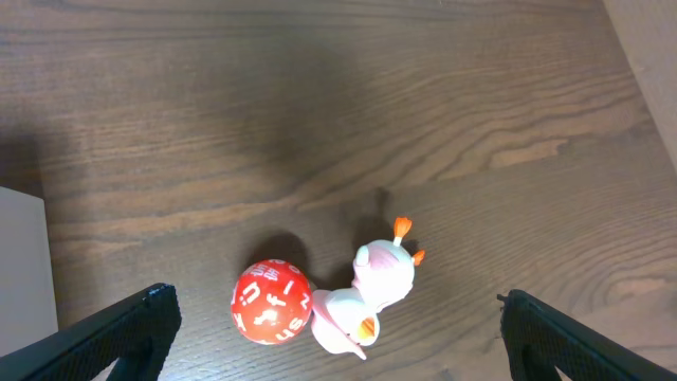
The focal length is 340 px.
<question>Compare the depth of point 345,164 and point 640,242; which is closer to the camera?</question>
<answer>point 345,164</answer>
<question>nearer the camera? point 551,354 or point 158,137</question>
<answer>point 551,354</answer>
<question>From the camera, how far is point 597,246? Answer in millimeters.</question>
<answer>400 millimetres</answer>
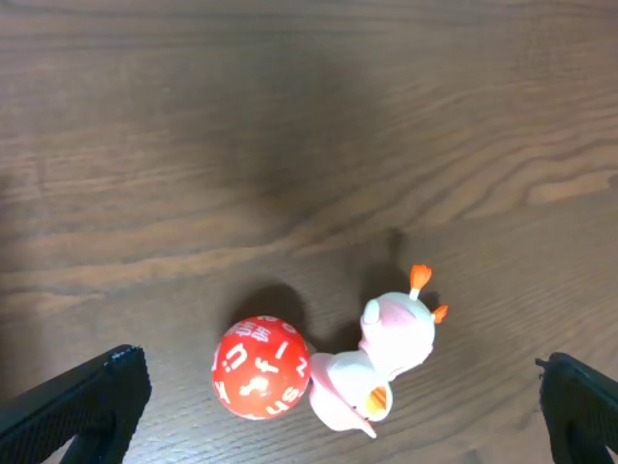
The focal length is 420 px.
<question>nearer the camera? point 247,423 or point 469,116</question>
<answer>point 247,423</answer>
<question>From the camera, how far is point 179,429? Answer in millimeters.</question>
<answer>295 millimetres</answer>
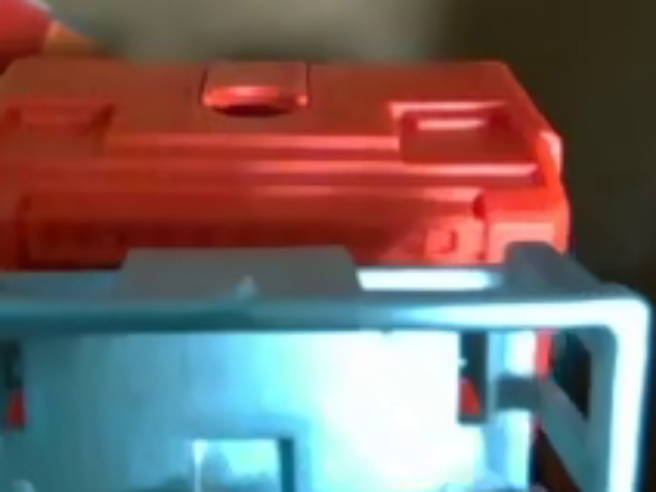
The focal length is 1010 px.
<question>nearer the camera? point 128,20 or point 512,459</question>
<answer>point 512,459</answer>
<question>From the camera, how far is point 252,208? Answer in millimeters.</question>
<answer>80 millimetres</answer>
